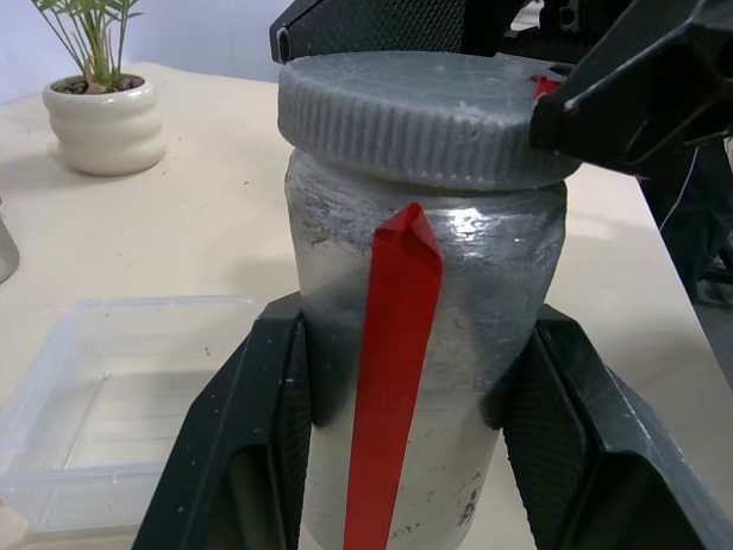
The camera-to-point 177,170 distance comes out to 471 mm.
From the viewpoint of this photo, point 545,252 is 66 mm away.
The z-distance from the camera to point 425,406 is 71 mm.
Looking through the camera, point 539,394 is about 70 mm away.
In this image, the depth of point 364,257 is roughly 63 mm.
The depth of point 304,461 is 76 mm.
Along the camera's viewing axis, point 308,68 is 68 mm out.
